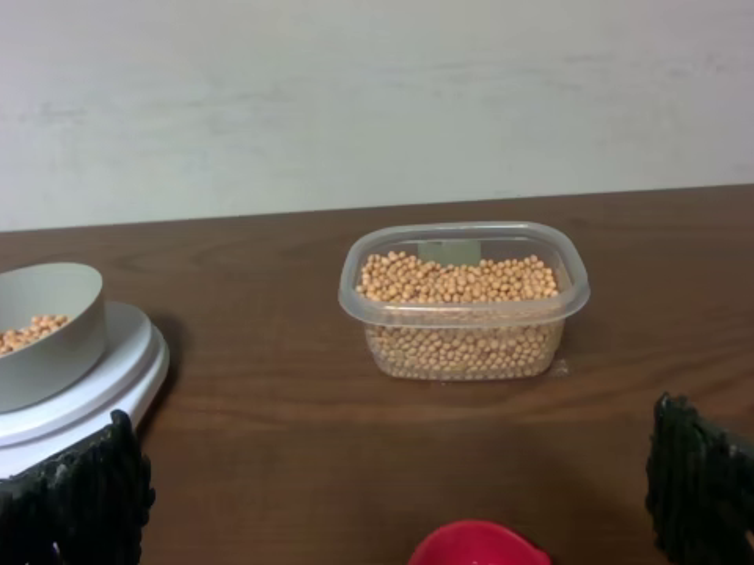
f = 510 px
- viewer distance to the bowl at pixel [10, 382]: 0.287 metres.
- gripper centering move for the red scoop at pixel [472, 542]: 0.037 metres right; 0.122 metres down.
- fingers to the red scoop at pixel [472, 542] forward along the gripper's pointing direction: 0.080 metres.
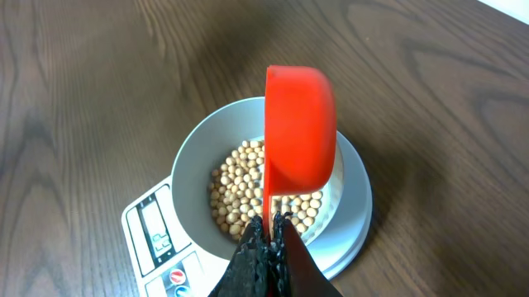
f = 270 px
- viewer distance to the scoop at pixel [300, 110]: 0.107 metres.
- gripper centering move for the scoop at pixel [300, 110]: 0.015 metres right; 0.040 metres up.
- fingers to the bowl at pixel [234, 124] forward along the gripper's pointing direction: 0.137 metres.
